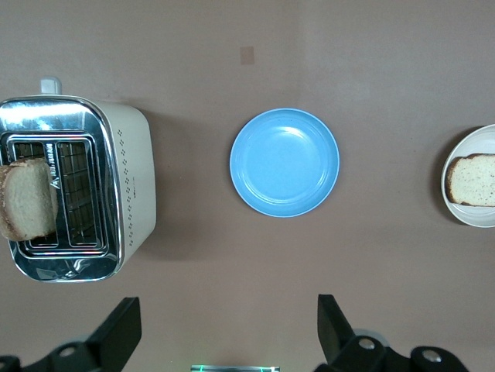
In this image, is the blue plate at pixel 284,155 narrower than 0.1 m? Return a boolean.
false
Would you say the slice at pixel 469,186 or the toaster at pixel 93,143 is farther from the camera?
I'd go with the slice.
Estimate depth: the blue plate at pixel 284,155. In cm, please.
55.5 cm or so.
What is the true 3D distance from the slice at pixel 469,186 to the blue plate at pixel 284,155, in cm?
Straight line: 36.0 cm.
